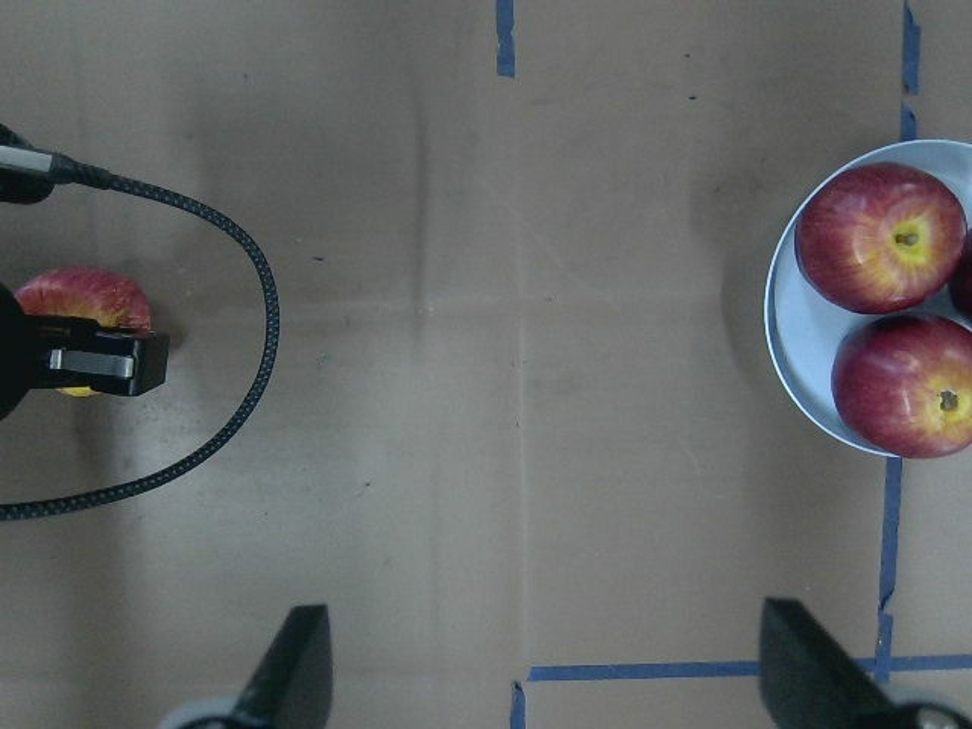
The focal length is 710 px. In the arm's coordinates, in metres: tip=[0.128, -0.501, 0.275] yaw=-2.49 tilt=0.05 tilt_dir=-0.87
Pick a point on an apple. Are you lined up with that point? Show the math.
Apple: at (883, 228)
Where the gripper would land: (511, 432)
Error right in the picture ≈ 0.183 m
Error up in the picture ≈ 0.110 m
Picture right, in the arm's axes = (cos(yaw), sin(yaw)) = (cos(-2.49), sin(-2.49)) = (-0.795, -0.606)
Picture up, in the arm's axes = (-sin(yaw), cos(yaw)) = (0.606, -0.795)
Move = error right × picture right + error up × picture up = 0.183 × (-0.795, -0.606) + 0.110 × (0.606, -0.795) = (-0.079, -0.198) m
New position = tip + move = (0.128, -0.501) + (-0.079, -0.198) = (0.049, -0.699) m
Length of the move = √((-0.079)² + (-0.198)²) = 0.213 m
Lined up (within 0.02 m)? 0.213 ≥ 0.02, so no
